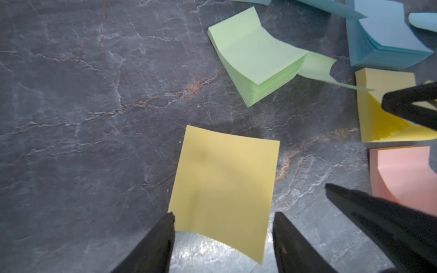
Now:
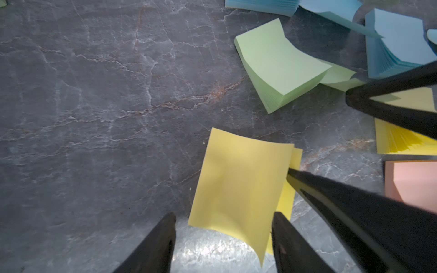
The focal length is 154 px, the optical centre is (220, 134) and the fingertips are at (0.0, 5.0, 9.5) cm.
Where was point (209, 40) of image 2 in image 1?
[182, 32]
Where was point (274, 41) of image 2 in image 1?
[250, 31]
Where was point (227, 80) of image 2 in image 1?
[202, 74]
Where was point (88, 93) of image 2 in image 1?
[50, 96]
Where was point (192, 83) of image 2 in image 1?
[165, 79]
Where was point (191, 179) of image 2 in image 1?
[168, 181]
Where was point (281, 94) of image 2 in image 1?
[256, 83]
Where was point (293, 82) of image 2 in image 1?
[268, 70]
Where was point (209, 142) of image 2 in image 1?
[184, 141]
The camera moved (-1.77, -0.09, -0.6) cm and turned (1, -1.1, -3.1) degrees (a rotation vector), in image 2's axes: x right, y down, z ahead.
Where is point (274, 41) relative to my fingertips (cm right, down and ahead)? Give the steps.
In image 1: (250, 31)
Lens distortion: small
With the camera's turn undone = (250, 31) rotated by (-1, 1.1, 3.1) degrees = (258, 36)
Parallax in x = 258 - 274 = -16 px
Pixels from centre = 258 - 220 = 38 px
Depth = (focal length * move right - pixels from centre * move ahead) / parallax = (154 * (-1.77) - 38 * (-0.6)) / (-16) = (-272.58 - (-22.8)) / (-16) = -249.78 / (-16) = 15.6 cm
Right of the camera: about 5.5 cm
Down from the camera: about -8.8 cm
From the fingertips = (right, down, depth) - fingertips = (5.5, -8.8, 15.6) - (0.0, 5.0, 9.5) = (5.5, -13.8, 6.1) cm
If I closed now, would that point be between the fingertips? no
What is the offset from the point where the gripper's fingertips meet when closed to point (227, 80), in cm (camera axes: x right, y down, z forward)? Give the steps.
In image 1: (202, 74)
Lens distortion: small
With the camera's turn undone = (202, 74) rotated by (-1, 1.1, 3.1) degrees = (208, 76)
Parallax in x = 208 - 227 = -19 px
Pixels from centre = 208 - 220 = -12 px
Depth = (focal length * move right - pixels from centre * move ahead) / parallax = (154 * (-1.77) - (-12) * (-0.6)) / (-19) = (-272.58 - 7.2) / (-19) = -279.78 / (-19) = 14.7 cm
Right of the camera: about 0.6 cm
Down from the camera: about -4.8 cm
From the fingertips = (right, down, depth) - fingertips = (0.6, -4.8, 14.7) - (0.0, 5.0, 9.5) = (0.6, -9.8, 5.2) cm
If I closed now, would that point be between the fingertips? no
